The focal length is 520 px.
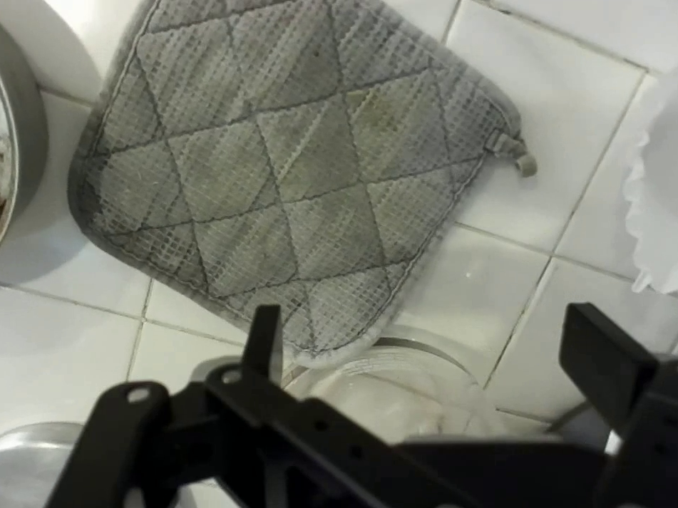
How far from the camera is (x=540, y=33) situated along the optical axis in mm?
275

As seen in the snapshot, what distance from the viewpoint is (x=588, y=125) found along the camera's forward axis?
29.4 centimetres

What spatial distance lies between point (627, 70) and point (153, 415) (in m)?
0.295

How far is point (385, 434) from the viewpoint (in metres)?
0.335

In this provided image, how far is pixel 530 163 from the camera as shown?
297mm

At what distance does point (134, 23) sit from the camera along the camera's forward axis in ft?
0.838

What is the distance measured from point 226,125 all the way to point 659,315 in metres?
0.294

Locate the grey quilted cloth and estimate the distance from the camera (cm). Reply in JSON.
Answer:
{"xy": [289, 162], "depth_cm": 28.4}

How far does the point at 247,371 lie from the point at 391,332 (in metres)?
0.218

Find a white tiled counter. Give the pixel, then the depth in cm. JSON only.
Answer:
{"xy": [46, 355], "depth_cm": 31.3}

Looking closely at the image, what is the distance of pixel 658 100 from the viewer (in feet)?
0.957

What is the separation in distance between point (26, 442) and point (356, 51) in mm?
300

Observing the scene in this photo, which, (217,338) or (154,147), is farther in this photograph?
(217,338)

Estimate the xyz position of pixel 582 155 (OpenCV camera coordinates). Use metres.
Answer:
(0.137, -0.056, 0.300)

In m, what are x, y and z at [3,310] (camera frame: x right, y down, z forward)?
(-0.196, 0.033, 0.300)

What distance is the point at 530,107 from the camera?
0.288 metres

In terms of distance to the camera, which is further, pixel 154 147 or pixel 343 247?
pixel 343 247

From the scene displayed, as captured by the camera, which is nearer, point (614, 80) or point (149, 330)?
point (614, 80)

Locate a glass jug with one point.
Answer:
(387, 397)

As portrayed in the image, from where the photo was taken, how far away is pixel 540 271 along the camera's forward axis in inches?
12.70
